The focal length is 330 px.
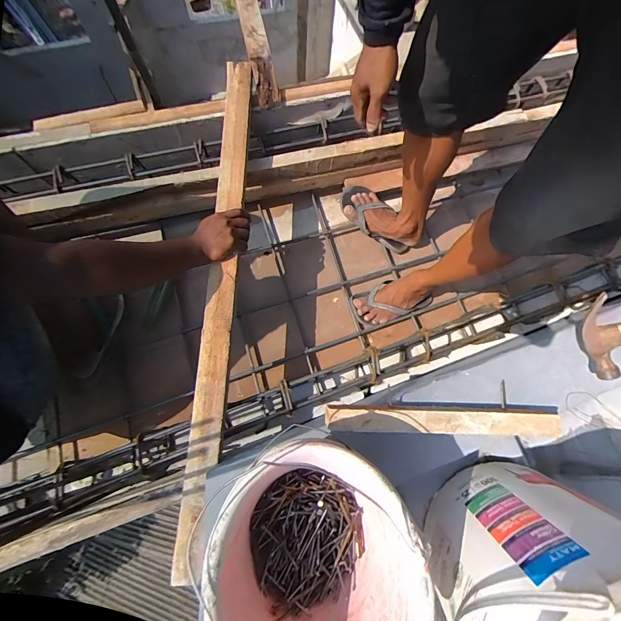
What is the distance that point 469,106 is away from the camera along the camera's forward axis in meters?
0.554

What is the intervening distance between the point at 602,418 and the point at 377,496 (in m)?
0.562

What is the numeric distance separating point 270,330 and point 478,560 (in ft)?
2.075

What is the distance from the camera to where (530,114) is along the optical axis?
2.999 feet

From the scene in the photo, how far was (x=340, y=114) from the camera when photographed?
911 millimetres

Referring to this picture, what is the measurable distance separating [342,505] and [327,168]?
78.9cm

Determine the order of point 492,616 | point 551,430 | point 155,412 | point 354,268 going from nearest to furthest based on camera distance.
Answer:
point 492,616
point 551,430
point 155,412
point 354,268

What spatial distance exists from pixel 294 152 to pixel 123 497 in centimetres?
86.2

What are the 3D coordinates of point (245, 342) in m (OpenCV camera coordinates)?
(-0.172, 0.083, 0.862)

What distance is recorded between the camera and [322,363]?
86.9cm

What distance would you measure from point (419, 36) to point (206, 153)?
22.76 inches

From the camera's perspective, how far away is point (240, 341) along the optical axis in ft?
2.793

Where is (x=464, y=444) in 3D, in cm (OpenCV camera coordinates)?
(25.4, 22.2, 54.2)

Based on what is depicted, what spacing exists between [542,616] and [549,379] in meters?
0.391

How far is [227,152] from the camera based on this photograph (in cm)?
75.8

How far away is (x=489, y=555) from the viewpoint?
386mm

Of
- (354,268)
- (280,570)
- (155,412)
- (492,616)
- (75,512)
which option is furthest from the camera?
(354,268)

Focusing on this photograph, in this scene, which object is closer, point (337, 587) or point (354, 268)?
point (337, 587)

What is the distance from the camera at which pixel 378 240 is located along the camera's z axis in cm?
95.4

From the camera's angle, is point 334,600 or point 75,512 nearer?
point 334,600

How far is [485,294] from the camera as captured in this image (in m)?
0.930

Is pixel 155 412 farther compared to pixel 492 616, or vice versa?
pixel 155 412

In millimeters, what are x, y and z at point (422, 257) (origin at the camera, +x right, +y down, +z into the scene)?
(327, -155, 961)
